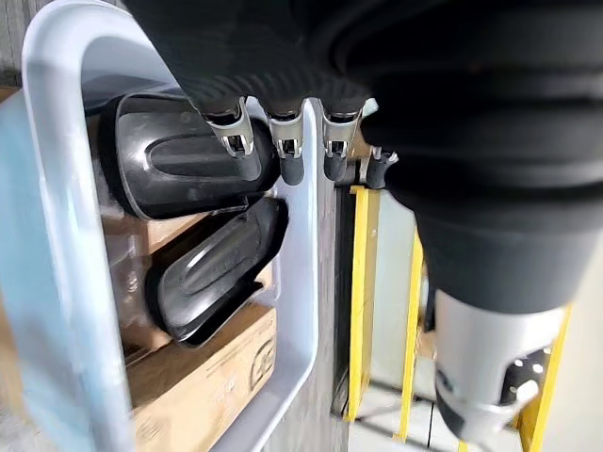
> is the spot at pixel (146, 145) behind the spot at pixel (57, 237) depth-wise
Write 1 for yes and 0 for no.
1
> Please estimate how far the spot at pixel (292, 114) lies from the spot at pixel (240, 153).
Approximately 1.4 inches.
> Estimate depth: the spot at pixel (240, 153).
The spot at pixel (240, 153) sits about 5.8 inches away.
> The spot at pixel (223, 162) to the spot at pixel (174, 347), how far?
Just about 9.4 inches.
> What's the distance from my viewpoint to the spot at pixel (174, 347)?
14.2 inches from the camera.
